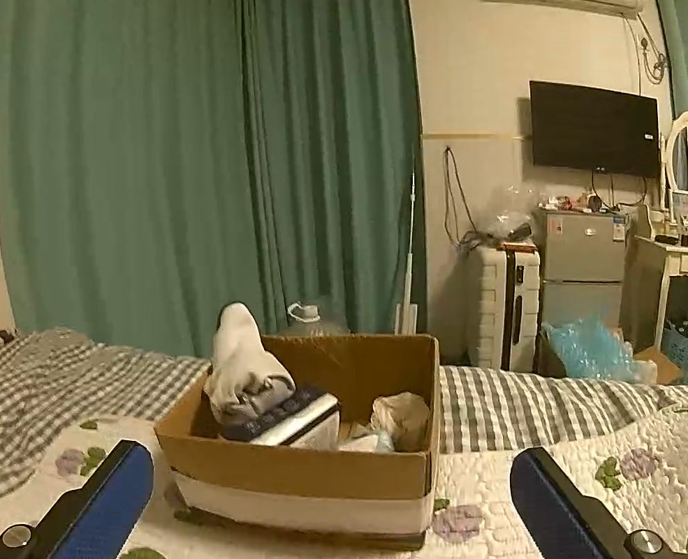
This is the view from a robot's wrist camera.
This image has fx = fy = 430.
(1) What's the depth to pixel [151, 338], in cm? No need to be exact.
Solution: Around 145 centimeters.
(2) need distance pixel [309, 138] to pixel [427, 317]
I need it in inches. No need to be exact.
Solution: Just about 45 inches.
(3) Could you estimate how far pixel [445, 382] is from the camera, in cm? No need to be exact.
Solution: 53 centimeters or so.
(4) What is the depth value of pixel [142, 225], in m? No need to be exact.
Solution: Close to 1.41 meters.
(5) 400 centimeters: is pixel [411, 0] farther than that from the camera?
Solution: No.
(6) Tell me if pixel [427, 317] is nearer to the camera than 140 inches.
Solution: Yes.
